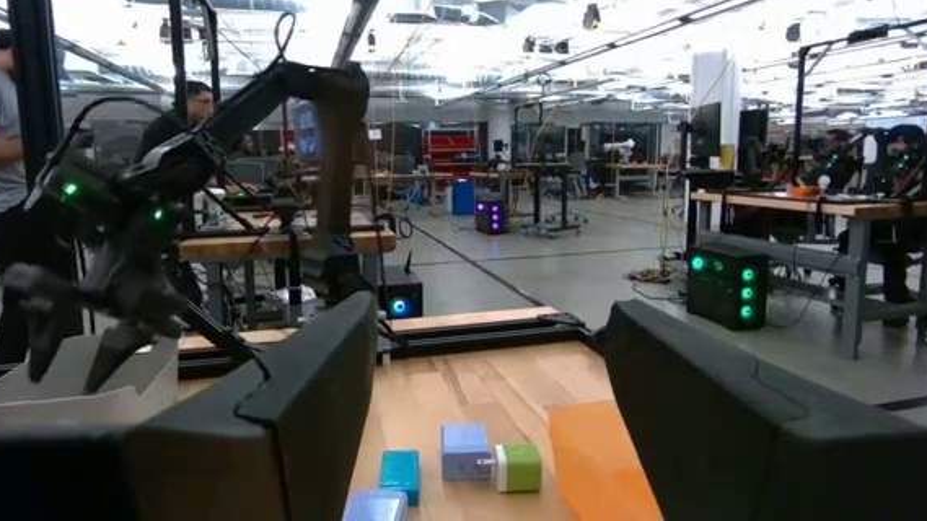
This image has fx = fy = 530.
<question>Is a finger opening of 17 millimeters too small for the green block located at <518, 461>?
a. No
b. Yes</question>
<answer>b. Yes</answer>
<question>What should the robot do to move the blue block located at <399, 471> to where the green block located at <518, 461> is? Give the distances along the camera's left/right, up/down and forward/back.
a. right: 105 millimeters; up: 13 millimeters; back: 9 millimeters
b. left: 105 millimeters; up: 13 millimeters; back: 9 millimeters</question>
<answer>a. right: 105 millimeters; up: 13 millimeters; back: 9 millimeters</answer>
